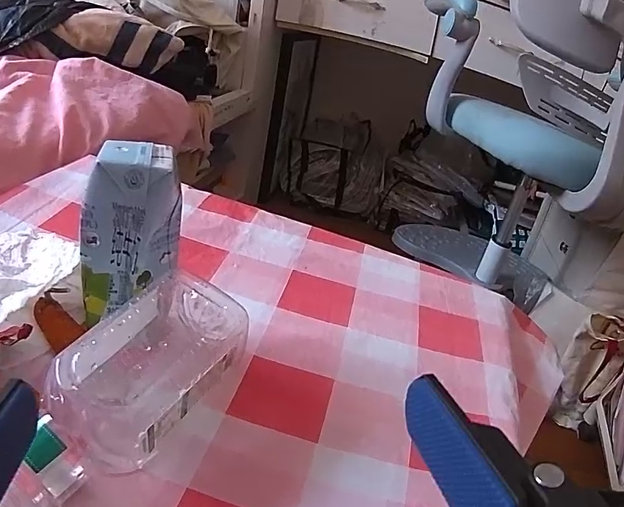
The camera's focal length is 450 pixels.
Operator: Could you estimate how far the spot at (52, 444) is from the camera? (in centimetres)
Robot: 15.8 centimetres
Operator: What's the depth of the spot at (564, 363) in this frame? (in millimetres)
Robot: 855 millimetres
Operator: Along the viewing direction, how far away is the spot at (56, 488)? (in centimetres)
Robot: 15.7 centimetres
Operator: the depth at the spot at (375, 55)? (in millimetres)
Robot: 1583 millimetres
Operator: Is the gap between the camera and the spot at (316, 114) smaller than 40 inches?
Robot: No
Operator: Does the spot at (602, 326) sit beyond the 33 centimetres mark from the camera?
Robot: Yes
